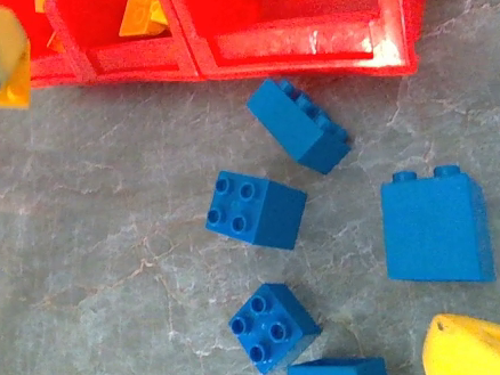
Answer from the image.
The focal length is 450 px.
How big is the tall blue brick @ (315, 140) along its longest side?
5.5 centimeters.
